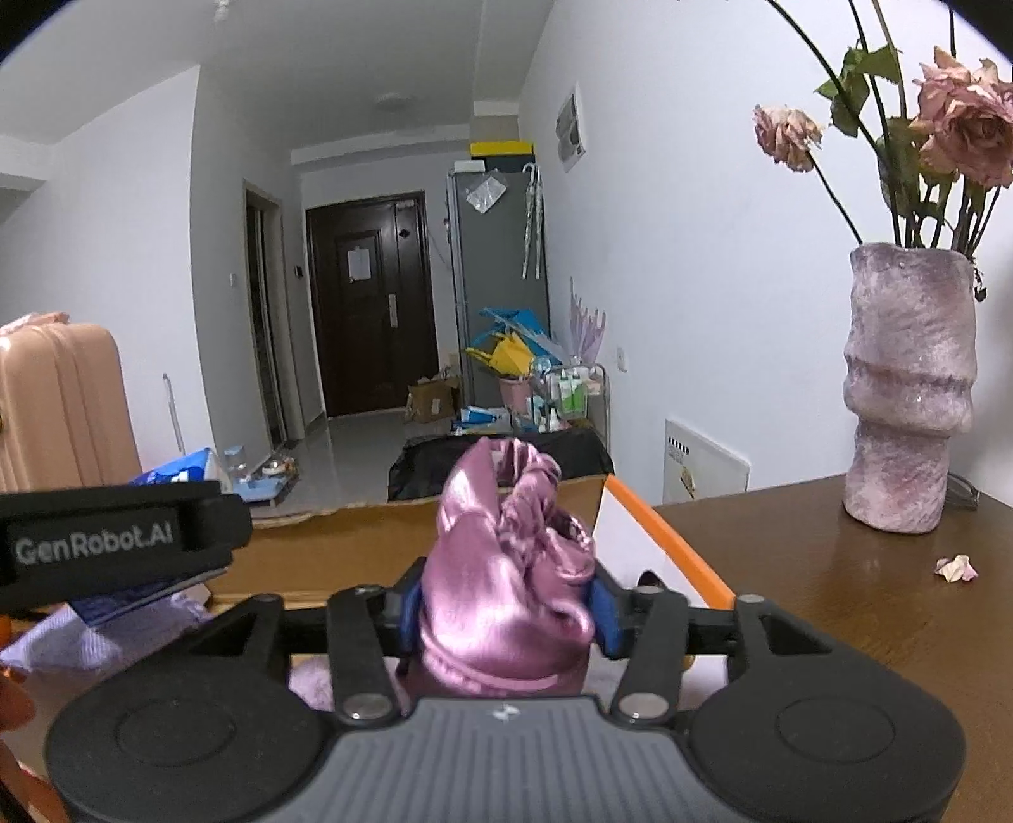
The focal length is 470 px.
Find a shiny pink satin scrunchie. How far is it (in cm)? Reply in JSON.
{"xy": [504, 621], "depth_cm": 9.7}
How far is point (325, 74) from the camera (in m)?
2.224
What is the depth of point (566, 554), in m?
0.120
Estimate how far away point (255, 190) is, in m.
2.728
